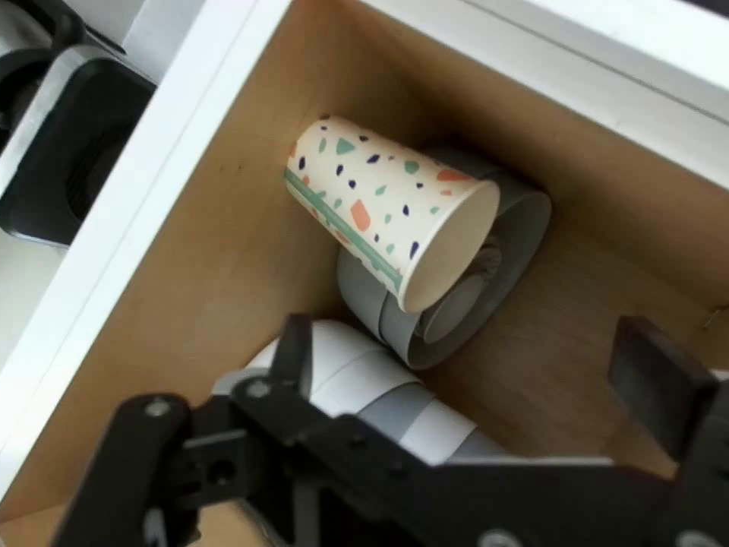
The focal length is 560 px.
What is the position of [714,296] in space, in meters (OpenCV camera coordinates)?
(0.254, 0.017, 0.407)

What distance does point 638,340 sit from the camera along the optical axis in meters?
0.147

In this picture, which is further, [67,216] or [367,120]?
[67,216]

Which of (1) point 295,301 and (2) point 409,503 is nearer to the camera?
(2) point 409,503

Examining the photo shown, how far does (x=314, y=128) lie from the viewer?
0.339m

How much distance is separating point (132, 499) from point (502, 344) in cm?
47.6

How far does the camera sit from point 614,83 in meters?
0.213

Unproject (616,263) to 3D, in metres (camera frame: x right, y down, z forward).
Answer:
(0.222, -0.009, 0.496)

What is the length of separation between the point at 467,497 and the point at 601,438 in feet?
1.536

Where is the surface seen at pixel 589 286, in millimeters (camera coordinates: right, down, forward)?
(202, 11, 502)

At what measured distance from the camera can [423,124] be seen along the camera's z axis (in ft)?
1.466

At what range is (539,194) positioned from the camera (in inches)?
16.67

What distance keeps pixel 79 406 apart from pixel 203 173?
0.161 meters

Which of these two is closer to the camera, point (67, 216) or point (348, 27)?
point (348, 27)

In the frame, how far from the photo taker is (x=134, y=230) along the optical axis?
302 millimetres

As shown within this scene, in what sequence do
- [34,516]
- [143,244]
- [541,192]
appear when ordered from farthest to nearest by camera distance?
1. [541,192]
2. [34,516]
3. [143,244]

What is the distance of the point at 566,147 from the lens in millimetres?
280

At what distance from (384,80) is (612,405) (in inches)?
13.27

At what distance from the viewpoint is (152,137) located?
0.301 metres

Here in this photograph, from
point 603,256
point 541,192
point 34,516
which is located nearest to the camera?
point 34,516

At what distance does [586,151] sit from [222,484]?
223 millimetres

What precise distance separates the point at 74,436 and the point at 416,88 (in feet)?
1.028

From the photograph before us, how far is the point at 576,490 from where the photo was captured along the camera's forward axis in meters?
0.090
